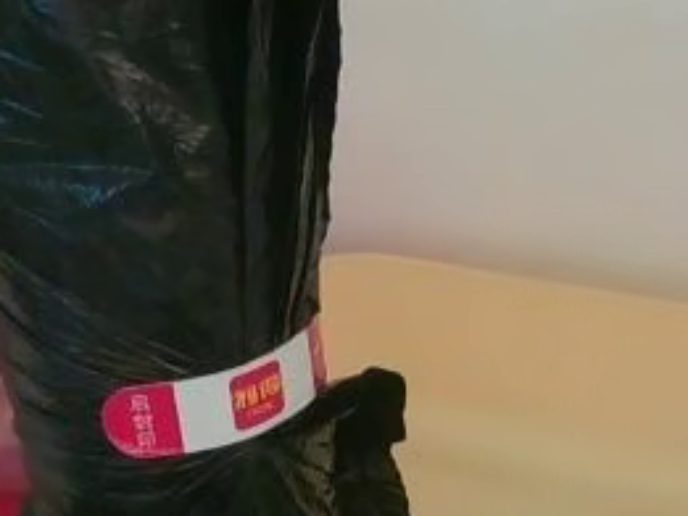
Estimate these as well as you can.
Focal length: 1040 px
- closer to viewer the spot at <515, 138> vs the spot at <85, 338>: the spot at <85, 338>
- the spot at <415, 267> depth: 44 cm
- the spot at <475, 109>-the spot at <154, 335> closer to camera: the spot at <154, 335>
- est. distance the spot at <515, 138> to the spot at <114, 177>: 34 cm
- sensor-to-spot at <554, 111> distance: 42 cm
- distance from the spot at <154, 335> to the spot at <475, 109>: 33 cm
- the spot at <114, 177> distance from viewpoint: 11 cm
